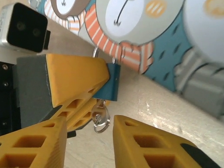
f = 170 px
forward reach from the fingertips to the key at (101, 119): 2 centimeters
